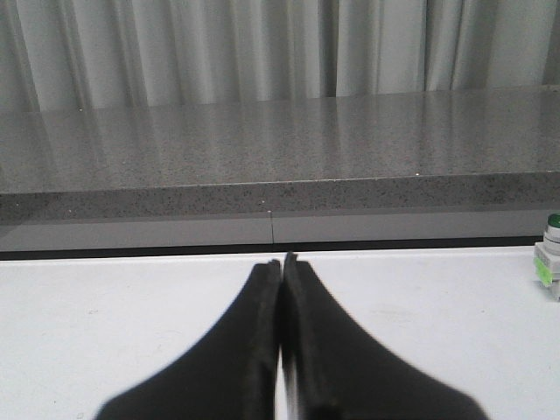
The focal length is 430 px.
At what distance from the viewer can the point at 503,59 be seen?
3.471ft

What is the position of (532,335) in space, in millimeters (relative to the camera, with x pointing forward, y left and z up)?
(377, -219, -126)

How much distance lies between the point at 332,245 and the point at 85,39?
2.836ft

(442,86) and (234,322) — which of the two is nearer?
(234,322)

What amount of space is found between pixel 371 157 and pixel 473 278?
199 millimetres

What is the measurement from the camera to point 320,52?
3.391ft

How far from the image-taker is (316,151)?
62.4cm

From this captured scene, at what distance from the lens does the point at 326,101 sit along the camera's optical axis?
1028mm

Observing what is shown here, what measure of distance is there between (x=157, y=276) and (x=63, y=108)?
831mm

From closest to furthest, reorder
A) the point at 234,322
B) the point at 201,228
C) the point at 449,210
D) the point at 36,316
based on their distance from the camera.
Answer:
the point at 234,322, the point at 36,316, the point at 449,210, the point at 201,228

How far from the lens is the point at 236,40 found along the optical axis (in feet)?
3.529

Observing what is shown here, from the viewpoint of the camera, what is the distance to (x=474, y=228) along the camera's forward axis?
20.64 inches

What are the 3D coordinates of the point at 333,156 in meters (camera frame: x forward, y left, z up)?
(0.594, -0.074, 0.048)

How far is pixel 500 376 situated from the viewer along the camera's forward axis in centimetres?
33.8

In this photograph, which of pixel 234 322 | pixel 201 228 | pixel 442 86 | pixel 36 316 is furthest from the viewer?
pixel 442 86

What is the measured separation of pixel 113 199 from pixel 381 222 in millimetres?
334

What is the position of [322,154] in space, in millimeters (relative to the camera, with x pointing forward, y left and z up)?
(607, -59, 51)

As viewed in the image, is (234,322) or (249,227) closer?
(234,322)

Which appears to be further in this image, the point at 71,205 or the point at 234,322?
the point at 71,205

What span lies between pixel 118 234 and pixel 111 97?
0.686m

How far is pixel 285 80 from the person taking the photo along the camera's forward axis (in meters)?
1.091

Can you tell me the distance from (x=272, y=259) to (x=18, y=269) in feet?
1.077

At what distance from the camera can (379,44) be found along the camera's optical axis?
1028mm
